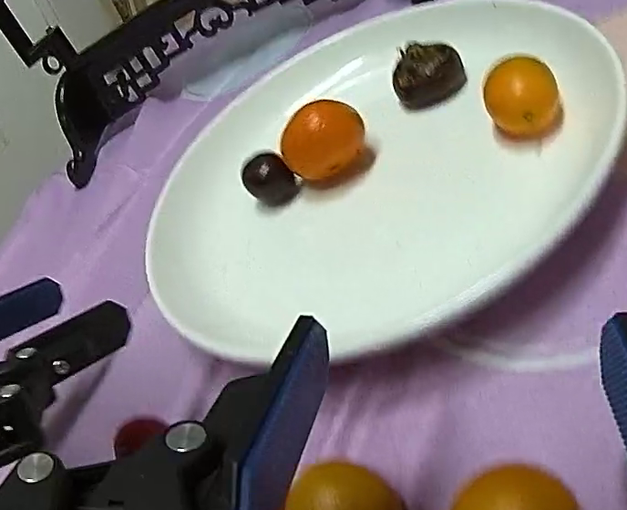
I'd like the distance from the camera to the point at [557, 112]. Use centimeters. 24.4 centimeters.
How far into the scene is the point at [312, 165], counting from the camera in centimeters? 27.8 centimeters.
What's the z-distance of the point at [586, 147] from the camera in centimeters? 21.1 centimeters.
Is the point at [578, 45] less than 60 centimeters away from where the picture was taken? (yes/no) Yes.
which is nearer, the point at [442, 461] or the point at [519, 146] The point at [442, 461].
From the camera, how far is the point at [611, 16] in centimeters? 28.6 centimeters.
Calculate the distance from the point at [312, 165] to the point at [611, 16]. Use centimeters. 20.7 centimeters.
